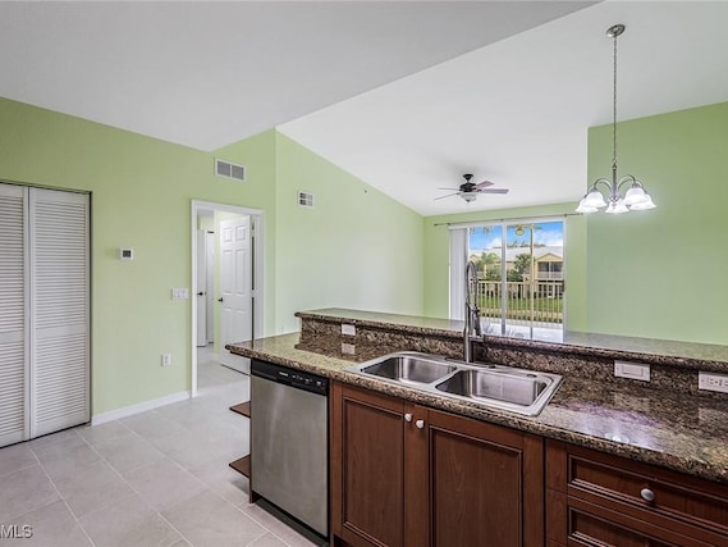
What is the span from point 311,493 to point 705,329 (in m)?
3.86

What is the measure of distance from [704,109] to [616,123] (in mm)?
659

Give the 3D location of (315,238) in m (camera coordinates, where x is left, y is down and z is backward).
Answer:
(0.70, -0.50, -5.44)

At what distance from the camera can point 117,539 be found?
1868 mm

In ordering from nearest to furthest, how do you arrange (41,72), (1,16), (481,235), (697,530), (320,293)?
(697,530), (1,16), (41,72), (320,293), (481,235)

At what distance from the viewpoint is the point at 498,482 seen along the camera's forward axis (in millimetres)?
1308

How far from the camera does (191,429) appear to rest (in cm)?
315

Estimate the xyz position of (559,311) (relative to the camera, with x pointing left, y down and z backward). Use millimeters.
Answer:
(-3393, 665, -6718)

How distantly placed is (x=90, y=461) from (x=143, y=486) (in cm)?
61

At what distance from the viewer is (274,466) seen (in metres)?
2.01

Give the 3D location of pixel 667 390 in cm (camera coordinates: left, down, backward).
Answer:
(-118, 45, -152)

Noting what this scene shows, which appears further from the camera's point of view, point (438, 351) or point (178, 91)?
point (178, 91)

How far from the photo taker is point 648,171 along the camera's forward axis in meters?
3.81

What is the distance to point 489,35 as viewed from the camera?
203 centimetres

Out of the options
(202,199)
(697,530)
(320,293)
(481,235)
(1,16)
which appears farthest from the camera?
(481,235)

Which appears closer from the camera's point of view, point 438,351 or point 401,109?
point 438,351

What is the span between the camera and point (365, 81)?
2540 mm

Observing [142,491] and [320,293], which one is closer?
[142,491]

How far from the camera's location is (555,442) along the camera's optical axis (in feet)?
3.89

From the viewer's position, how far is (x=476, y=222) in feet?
24.6

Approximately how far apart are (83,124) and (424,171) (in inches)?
164

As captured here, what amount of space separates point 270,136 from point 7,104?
8.26ft

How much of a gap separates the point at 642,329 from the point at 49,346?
5.37 m
